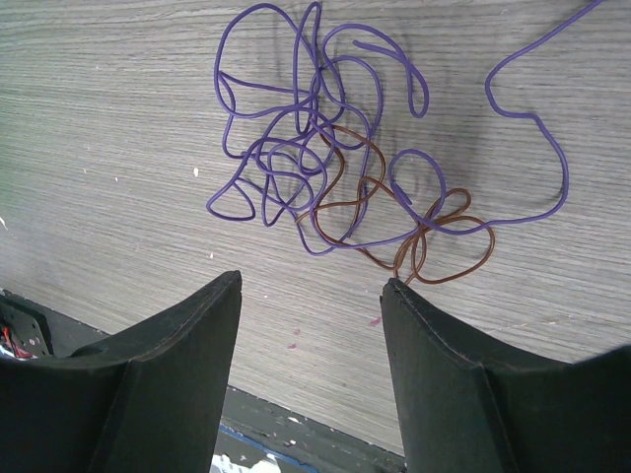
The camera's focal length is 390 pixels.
Question: Could you figure out which of pixel (265, 59) and pixel (245, 275) is farther away?
Answer: Pixel (245, 275)

Question: Looking at this photo, would you say pixel (601, 344) is nearer to the camera than pixel (144, 213)? Write 1 for yes and 0 for no.
Answer: 1

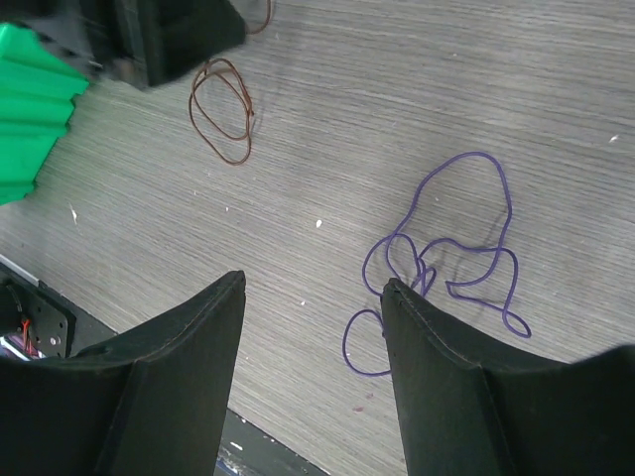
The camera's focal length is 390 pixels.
Question: Could you figure out which of pixel (245, 318) and pixel (519, 76) is farther away?
Answer: Pixel (245, 318)

Question: Looking at this photo, would you say pixel (180, 45) is nearer to the camera than pixel (424, 250)? Write 1 for yes and 0 for no.
Answer: 1

